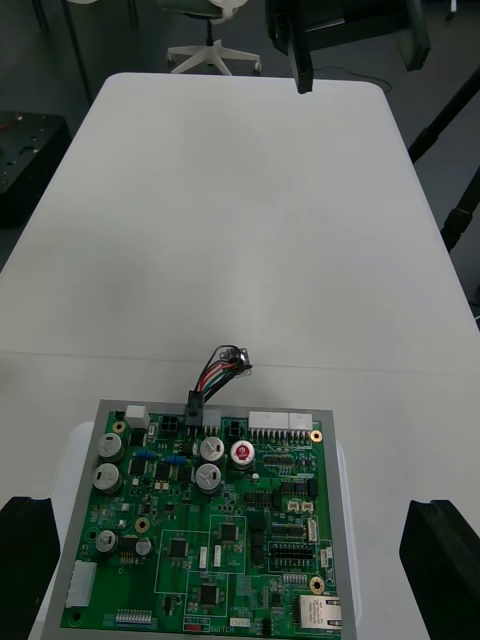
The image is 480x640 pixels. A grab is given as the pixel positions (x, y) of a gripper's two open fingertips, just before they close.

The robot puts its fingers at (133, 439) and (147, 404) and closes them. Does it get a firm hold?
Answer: Yes

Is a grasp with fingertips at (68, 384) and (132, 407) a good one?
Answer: No

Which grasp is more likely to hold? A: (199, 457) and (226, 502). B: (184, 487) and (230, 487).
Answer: B

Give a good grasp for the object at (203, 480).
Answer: [[165, 479], [250, 485]]

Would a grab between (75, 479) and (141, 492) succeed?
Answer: Yes

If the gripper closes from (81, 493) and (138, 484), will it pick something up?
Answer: Yes

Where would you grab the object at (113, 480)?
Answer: [[67, 481], [153, 478]]

